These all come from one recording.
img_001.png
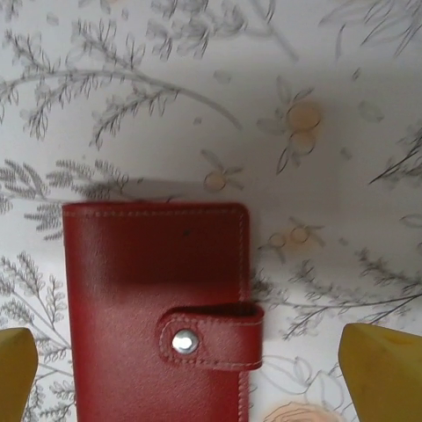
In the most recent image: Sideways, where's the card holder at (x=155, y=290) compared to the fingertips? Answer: Left by 0.012 m
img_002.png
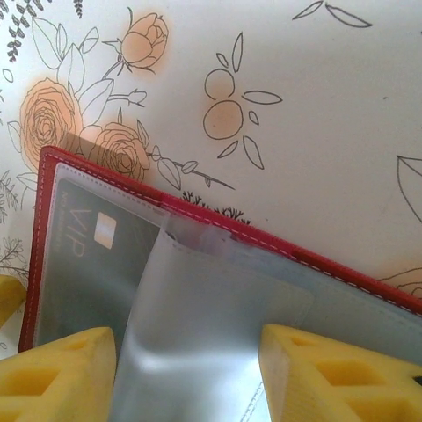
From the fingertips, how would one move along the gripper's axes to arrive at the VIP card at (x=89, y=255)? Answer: Left by 0.036 m; up by 0.002 m; forward by 0.040 m
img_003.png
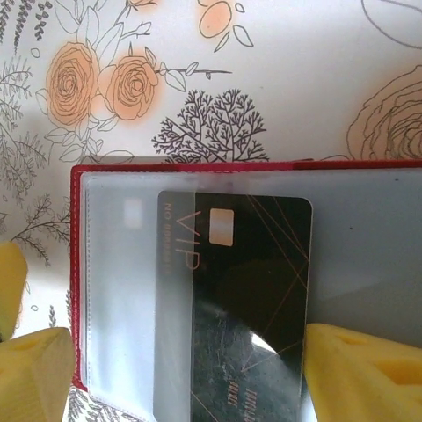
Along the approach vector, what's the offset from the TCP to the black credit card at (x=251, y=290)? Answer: Approximately 0.011 m
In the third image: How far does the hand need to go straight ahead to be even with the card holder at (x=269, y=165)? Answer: Approximately 0.032 m
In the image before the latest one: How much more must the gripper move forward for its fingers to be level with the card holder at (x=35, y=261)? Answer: Approximately 0.057 m
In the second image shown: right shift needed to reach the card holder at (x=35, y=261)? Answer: No
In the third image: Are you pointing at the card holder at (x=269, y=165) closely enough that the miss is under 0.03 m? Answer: No
